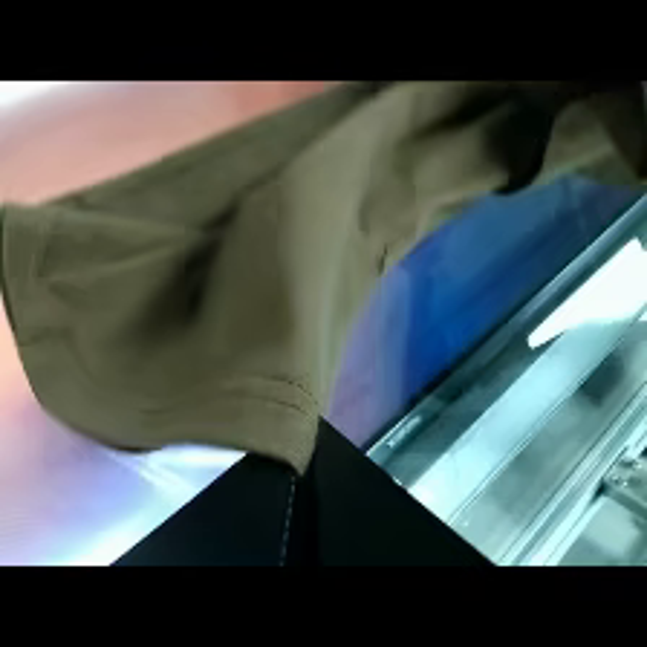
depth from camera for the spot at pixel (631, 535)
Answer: Approximately 51.1 cm.
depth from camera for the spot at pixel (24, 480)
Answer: Approximately 28.5 cm.
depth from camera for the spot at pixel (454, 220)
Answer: Approximately 43.4 cm.
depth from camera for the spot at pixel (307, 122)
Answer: Approximately 34.2 cm.
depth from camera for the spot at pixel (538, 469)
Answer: Approximately 46.5 cm.
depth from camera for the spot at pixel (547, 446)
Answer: Approximately 46.9 cm.
